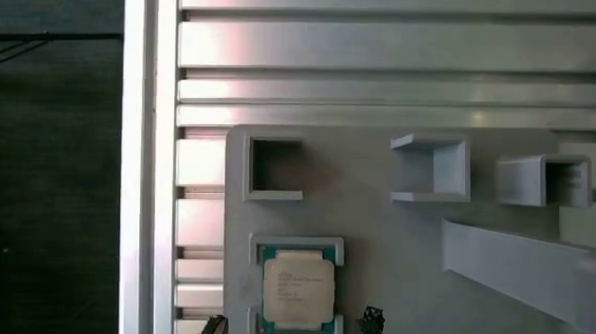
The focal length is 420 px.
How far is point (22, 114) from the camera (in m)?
1.137
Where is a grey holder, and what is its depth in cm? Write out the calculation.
Position in the image: (542, 179)
Endpoints: (544, 155), (544, 205)
Span in the image = 205 - 155 = 50 px
Actual span ≈ 2.8 cm
Distance = focal length * actual span / span in the image = 420 * 2.8 / 50 = 23.5 cm
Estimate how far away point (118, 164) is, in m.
1.122
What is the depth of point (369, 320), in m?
0.150
